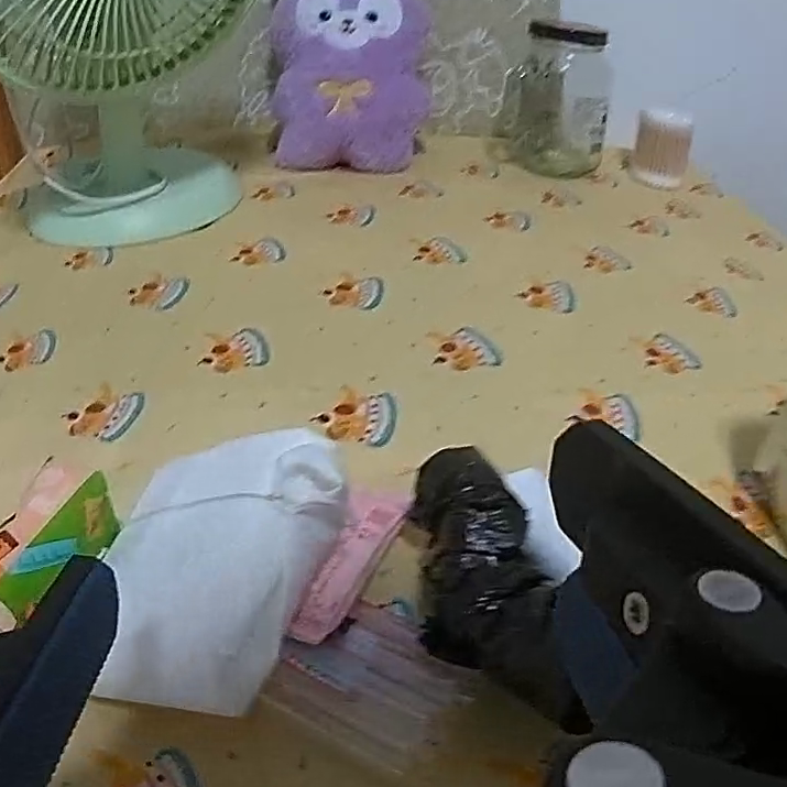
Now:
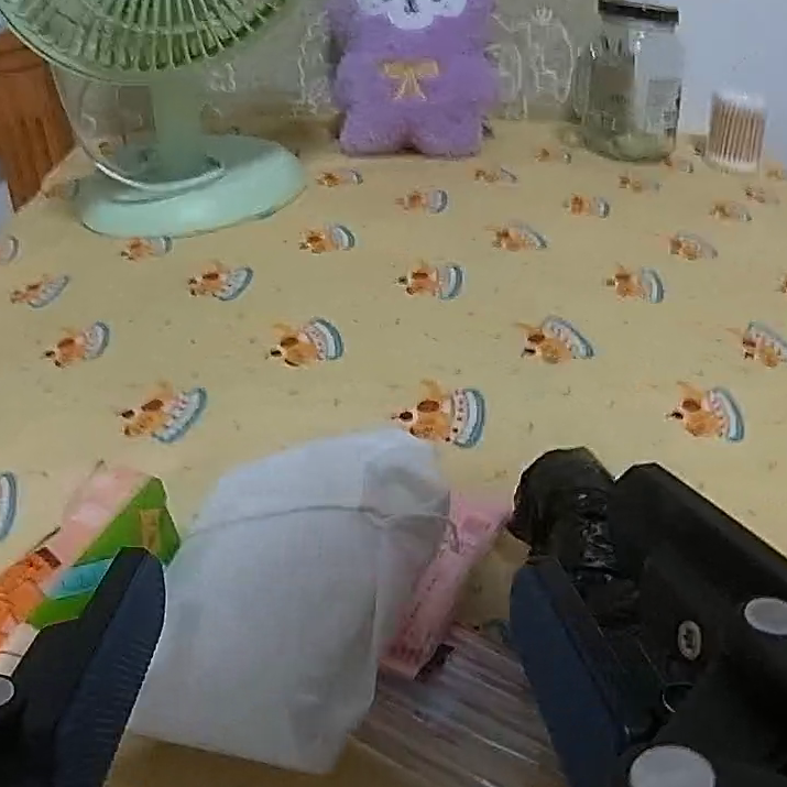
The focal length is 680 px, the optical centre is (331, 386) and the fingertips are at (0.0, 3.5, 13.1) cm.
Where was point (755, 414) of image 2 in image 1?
[653, 418]
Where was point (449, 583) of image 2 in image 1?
[353, 564]
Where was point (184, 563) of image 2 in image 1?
[123, 545]
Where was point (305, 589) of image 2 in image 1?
[225, 566]
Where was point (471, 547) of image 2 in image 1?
[375, 534]
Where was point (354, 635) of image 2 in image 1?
[263, 605]
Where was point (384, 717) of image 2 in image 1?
[295, 679]
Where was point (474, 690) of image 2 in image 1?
[377, 657]
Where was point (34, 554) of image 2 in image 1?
out of view
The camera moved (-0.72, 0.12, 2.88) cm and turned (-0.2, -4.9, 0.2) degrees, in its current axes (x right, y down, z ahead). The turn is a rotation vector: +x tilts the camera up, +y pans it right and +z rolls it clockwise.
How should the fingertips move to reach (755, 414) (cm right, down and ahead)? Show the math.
In image 1: (653, 418)
Lens distortion: too large to triangulate
Estimated depth ~ 25.9 cm
Right of the camera ~ 18.8 cm
Down from the camera ~ 1.2 cm
Offset = (right, down, depth) - fingertips = (18.8, 1.2, 25.9) - (0.0, 3.5, 13.1) = (18.8, -2.3, 12.8) cm
Between the fingers? no
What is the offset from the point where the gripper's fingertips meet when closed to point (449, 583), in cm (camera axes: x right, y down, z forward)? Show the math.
In image 1: (353, 564)
Lens distortion: too large to triangulate
Estimated depth ~ 18.0 cm
Right of the camera ~ 3.2 cm
Down from the camera ~ 5.4 cm
Offset = (right, down, depth) - fingertips = (3.2, 5.4, 18.0) - (0.0, 3.5, 13.1) = (3.2, 1.9, 4.9) cm
Between the fingers? no
